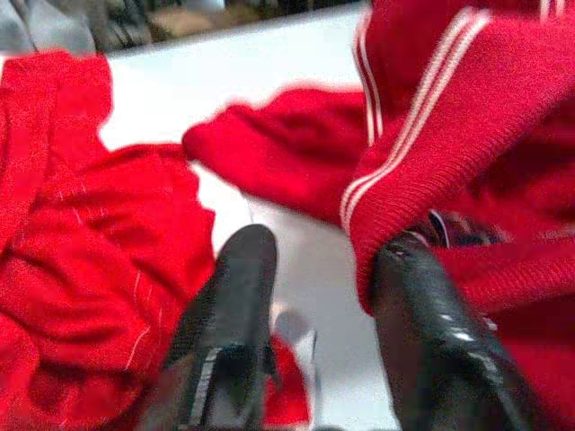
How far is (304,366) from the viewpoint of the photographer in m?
0.19

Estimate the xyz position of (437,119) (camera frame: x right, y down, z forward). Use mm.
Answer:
(42, -28, 103)

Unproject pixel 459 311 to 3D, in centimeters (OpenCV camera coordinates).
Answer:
(2.9, 1.6, 6.2)

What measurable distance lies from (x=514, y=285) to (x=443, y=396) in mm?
36

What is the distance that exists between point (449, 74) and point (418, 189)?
0.04m

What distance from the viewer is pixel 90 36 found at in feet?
3.27

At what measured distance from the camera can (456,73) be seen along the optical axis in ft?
0.34

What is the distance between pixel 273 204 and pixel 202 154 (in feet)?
0.30

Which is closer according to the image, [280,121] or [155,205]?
[155,205]

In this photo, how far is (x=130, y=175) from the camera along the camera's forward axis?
25.7 centimetres

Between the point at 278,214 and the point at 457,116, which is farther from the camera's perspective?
the point at 278,214

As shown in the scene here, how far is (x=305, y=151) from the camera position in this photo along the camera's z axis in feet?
1.13

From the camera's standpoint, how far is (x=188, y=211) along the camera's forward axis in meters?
0.23

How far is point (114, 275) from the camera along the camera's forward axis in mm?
180

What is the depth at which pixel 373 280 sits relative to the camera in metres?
0.09

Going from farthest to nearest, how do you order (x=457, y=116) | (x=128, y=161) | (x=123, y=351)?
(x=128, y=161), (x=123, y=351), (x=457, y=116)

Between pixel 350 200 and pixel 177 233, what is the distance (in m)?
0.13

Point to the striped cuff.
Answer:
[421, 153]
